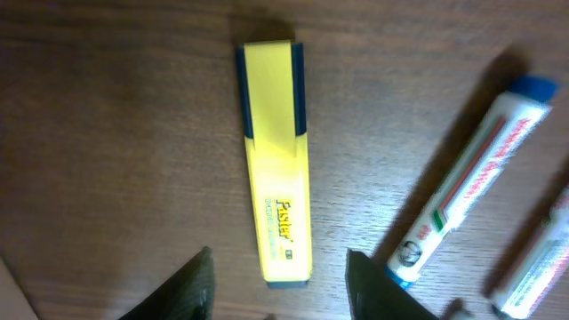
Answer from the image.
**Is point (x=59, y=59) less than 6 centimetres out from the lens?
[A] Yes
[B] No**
B

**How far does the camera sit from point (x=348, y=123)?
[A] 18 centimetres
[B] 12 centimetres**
B

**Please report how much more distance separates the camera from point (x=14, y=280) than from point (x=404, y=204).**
2 centimetres

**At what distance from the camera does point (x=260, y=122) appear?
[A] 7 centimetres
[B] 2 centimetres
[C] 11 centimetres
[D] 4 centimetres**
C

